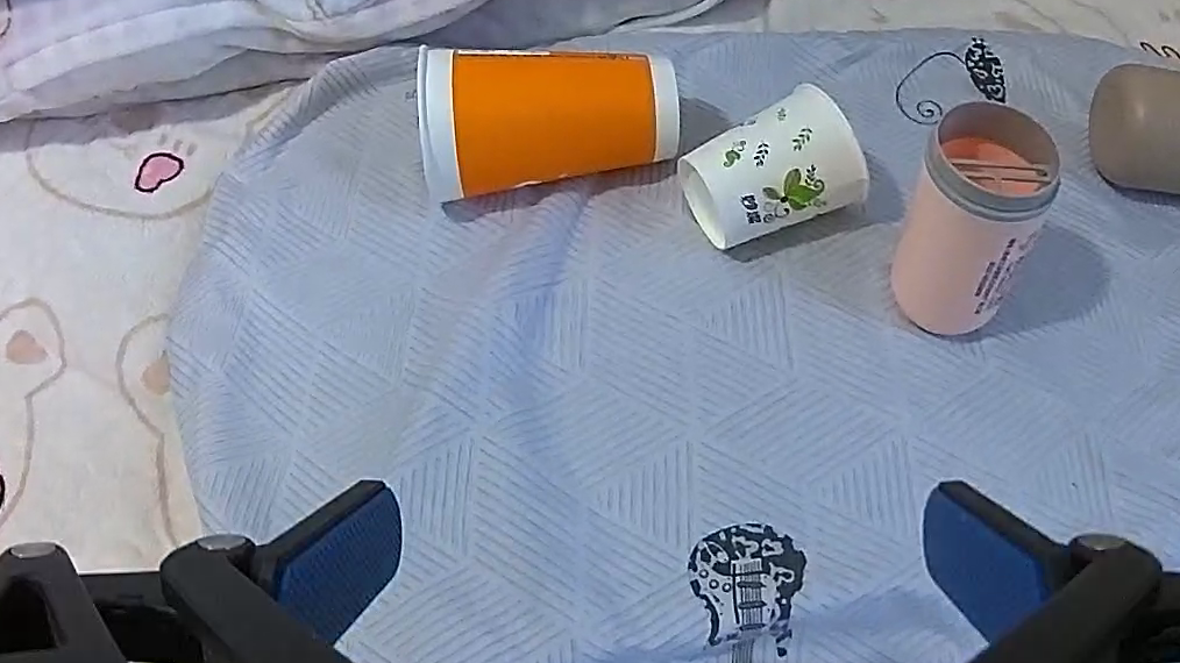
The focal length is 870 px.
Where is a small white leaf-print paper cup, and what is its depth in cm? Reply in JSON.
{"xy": [774, 183], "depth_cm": 42.0}
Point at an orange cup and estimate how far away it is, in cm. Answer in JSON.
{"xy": [545, 138], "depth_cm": 44.1}
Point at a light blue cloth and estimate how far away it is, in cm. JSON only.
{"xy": [644, 410], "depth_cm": 40.5}
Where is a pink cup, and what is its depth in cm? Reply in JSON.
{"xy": [975, 229], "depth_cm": 34.6}
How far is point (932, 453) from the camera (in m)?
0.389
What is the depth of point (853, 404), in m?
0.405
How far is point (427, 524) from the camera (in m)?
0.369
